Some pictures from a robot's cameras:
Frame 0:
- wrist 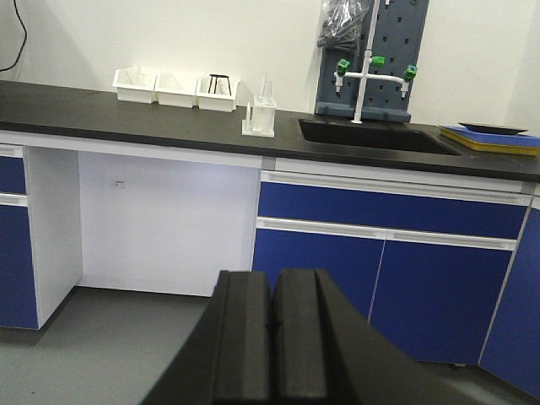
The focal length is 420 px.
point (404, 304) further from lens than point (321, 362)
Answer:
yes
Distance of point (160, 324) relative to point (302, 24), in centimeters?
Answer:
131
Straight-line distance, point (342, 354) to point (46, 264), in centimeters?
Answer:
149
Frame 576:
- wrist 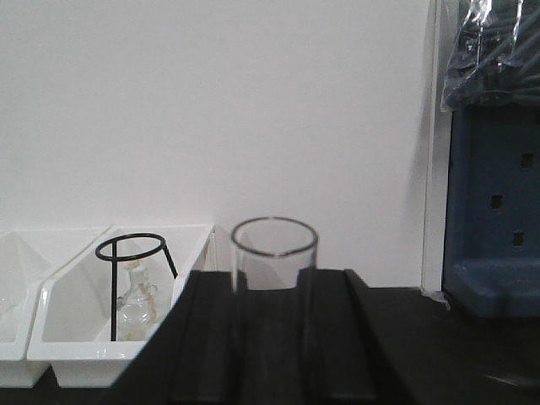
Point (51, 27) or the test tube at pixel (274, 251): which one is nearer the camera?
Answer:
test tube at pixel (274, 251)
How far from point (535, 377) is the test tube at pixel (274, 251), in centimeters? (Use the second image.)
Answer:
47
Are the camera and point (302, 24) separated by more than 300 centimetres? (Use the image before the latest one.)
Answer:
no
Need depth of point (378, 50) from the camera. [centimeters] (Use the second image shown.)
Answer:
57
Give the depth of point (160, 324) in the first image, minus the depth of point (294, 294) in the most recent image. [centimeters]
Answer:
142
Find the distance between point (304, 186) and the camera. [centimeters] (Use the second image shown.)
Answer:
61
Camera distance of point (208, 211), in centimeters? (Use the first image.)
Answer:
159
